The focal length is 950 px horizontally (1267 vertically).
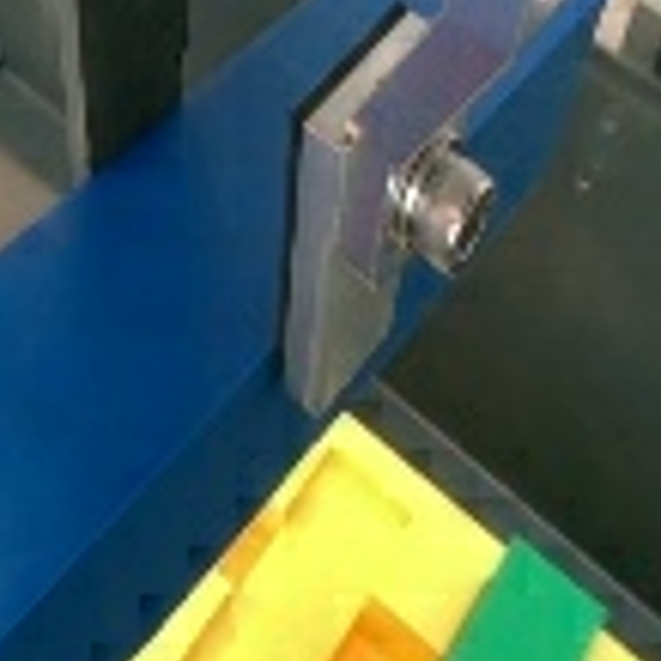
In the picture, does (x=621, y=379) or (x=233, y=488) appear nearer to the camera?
(x=233, y=488)

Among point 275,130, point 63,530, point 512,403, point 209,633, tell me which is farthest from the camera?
point 512,403

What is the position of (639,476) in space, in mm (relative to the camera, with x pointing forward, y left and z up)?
(427, -130, -48)

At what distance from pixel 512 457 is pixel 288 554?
5.28 inches

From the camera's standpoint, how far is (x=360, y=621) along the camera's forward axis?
0.372 meters

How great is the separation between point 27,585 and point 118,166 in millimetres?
64

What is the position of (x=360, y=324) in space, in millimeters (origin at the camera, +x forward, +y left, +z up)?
(147, -4, 0)

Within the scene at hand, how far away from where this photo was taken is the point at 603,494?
17.29 inches

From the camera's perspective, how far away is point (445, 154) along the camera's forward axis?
0.127 m

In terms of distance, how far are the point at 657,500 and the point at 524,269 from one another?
93 millimetres

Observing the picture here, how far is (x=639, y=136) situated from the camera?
0.389m

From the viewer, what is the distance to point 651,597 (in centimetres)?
44.2

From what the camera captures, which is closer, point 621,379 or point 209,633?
point 209,633

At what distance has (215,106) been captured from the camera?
0.174 m

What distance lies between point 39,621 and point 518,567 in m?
0.253

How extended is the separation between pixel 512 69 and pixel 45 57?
40.3cm

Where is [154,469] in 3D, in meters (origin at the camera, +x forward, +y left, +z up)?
(0.130, 0.025, -0.015)

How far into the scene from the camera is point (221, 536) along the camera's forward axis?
15.7 centimetres

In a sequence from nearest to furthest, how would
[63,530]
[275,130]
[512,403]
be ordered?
[63,530]
[275,130]
[512,403]

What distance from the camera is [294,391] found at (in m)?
0.150

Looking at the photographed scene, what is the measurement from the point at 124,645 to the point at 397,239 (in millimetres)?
62

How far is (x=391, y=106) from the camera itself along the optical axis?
125mm

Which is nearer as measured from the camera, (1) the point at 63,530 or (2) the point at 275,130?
(1) the point at 63,530
